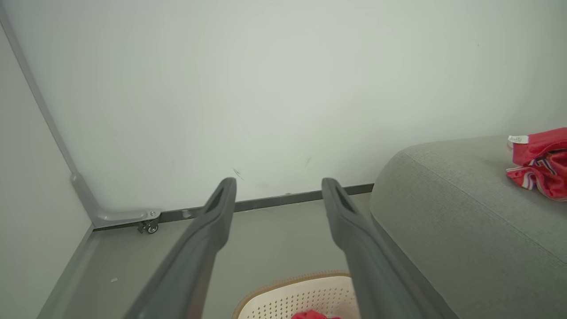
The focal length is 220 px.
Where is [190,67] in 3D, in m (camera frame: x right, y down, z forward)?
(-0.274, -0.300, 0.621)

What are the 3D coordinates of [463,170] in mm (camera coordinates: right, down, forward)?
(416, 1, 488)

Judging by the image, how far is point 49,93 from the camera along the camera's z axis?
567mm

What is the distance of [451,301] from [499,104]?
37.91 inches

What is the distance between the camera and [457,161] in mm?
517

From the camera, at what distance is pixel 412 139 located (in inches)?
36.30

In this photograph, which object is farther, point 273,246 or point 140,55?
point 273,246

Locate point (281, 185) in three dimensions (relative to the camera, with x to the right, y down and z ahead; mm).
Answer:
(-12, 67, 896)

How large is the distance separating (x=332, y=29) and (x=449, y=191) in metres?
0.556

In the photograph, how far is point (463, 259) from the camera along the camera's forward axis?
16.79 inches

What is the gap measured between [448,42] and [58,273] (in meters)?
1.407

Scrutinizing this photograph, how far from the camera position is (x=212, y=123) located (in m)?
0.712

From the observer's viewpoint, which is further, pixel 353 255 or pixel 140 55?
pixel 140 55

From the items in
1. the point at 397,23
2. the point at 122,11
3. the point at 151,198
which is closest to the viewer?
the point at 122,11

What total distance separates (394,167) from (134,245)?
0.902 m

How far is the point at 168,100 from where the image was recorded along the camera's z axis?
650 mm

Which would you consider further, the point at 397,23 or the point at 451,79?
the point at 451,79

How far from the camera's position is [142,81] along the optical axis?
61.1cm

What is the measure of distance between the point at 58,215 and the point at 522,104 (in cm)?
186.7

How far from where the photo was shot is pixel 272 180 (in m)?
0.874

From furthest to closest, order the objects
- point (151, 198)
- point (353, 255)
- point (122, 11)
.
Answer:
point (151, 198)
point (122, 11)
point (353, 255)

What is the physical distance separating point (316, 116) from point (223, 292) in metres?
0.642

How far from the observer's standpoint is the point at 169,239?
2.530ft
